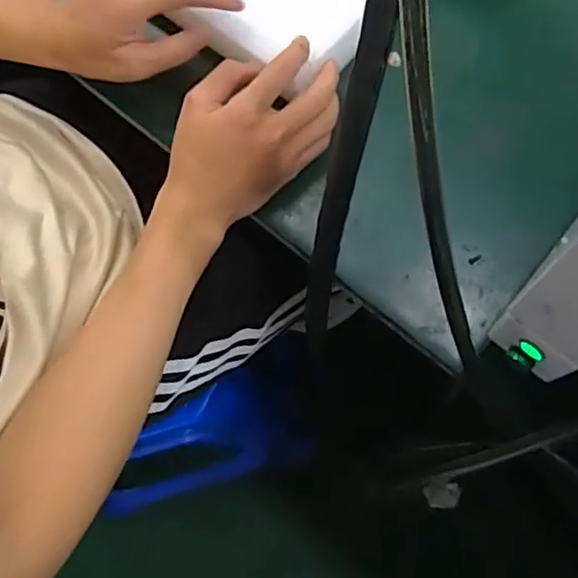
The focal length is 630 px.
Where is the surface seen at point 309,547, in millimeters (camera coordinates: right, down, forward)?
(51, 517, 1363)

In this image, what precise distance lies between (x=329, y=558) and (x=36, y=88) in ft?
3.579

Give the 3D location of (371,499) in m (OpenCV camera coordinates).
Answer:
(0.185, 0.439, 1.397)

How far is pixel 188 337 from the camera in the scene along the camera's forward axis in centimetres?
55.0

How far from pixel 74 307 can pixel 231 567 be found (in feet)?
3.282

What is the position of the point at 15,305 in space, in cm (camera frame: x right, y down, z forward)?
(-18.2, 0.8, 45.8)

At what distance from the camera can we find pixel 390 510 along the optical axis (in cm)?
138.0

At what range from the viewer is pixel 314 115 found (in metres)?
0.465

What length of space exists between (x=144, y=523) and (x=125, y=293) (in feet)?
3.439

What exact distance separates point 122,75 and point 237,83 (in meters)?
0.093

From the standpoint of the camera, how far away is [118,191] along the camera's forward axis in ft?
1.884

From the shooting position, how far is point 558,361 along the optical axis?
37.4 centimetres

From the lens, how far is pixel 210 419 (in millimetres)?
722

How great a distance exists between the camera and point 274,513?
4.597 feet

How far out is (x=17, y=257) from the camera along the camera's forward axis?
468 mm

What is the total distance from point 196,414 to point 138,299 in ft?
0.834

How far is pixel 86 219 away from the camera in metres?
0.547

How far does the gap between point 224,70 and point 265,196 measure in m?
0.100
